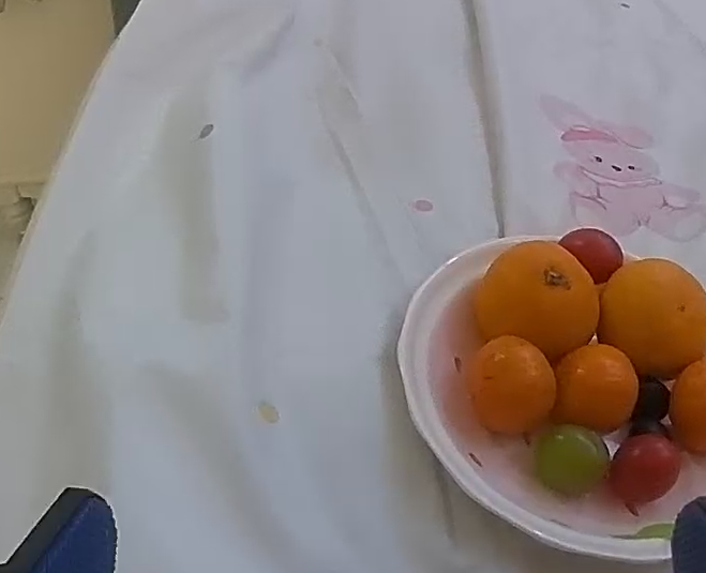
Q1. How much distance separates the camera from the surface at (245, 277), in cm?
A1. 31.1 centimeters

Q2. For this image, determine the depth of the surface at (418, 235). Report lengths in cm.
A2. 37.2 centimeters

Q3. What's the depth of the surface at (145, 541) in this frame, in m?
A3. 0.225 meters

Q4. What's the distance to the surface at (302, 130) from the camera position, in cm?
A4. 41.7 centimeters

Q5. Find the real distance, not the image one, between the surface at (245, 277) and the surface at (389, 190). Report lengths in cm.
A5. 12.4 centimeters

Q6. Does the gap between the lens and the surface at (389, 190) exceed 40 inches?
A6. no

